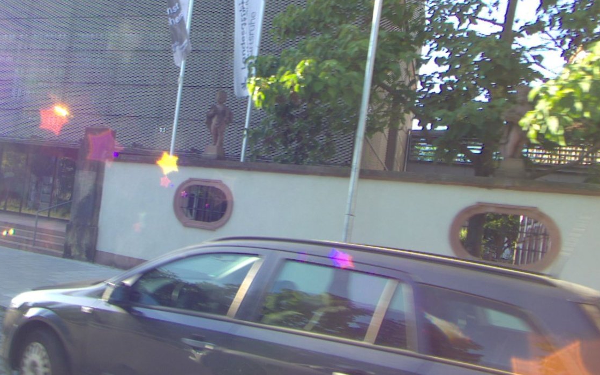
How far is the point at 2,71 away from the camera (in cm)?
1904

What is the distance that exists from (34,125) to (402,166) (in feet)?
64.5

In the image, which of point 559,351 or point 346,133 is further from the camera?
point 346,133

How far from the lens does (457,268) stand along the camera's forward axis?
850cm

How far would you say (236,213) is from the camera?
33.6 ft

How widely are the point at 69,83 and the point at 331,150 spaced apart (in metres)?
10.8

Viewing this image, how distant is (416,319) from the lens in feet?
8.76

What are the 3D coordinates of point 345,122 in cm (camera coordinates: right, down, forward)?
(104, -147, 1304)

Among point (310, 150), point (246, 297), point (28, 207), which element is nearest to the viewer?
point (246, 297)

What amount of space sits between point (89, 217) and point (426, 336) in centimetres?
1055

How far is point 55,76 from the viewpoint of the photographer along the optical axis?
60.7 feet

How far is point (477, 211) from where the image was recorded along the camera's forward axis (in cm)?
845

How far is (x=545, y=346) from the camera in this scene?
2467 millimetres

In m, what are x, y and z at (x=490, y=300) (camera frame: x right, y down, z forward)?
(0.91, 0.53, 2.67)

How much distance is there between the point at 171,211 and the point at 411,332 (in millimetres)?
8855

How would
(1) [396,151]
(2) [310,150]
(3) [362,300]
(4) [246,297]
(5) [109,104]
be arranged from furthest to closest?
(1) [396,151] → (5) [109,104] → (2) [310,150] → (4) [246,297] → (3) [362,300]

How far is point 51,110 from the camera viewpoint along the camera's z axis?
18307 millimetres

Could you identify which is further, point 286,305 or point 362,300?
point 286,305

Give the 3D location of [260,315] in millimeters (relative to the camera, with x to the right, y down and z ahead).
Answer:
(-227, 707, 2977)

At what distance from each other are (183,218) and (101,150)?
2796mm

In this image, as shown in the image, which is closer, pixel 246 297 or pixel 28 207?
pixel 246 297

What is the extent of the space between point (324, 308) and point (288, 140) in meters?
8.73

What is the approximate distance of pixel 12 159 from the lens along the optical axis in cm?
2251
